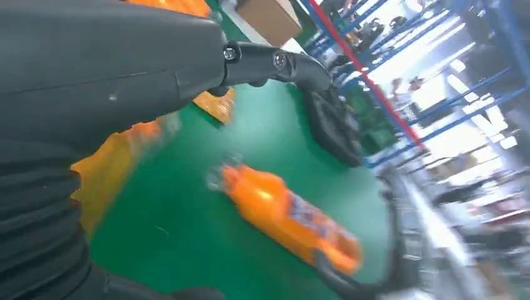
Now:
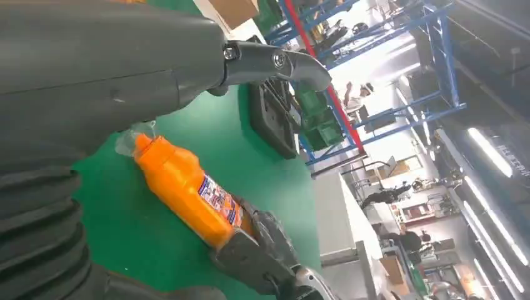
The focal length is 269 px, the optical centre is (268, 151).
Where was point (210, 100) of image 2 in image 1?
[274, 120]
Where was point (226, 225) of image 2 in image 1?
[317, 237]
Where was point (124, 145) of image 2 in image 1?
[216, 171]
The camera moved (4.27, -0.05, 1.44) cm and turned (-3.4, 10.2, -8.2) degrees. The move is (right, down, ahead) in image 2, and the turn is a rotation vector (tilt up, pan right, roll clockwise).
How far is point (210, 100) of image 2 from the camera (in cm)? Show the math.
In image 1: (274, 120)
Lens distortion: small
With the camera's turn undone = (274, 120) rotated by (3.4, -10.2, 8.2) degrees = (231, 101)
Shift in x = 231 - 210 = 21 px
Pixels from centre = 231 - 268 = -37 px
Depth = (focal length * move right - pixels from centre * move ahead) / shift = (269 * 4.27 - (-37) * 1.44) / 21 = (1148.63 - (-53.28)) / 21 = 1201.91 / 21 = 57.2 cm
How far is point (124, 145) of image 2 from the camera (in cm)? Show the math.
In image 1: (216, 171)
Lens distortion: small
With the camera's turn undone = (216, 171) rotated by (3.4, -10.2, 8.2) degrees = (163, 144)
Shift in x = 163 - 124 = 39 px
Pixels from centre = 163 - 268 = -105 px
Depth = (focal length * move right - pixels from centre * move ahead) / shift = (269 * 4.27 - (-105) * 1.44) / 39 = (1148.63 - (-151.2)) / 39 = 1299.83 / 39 = 33.3 cm
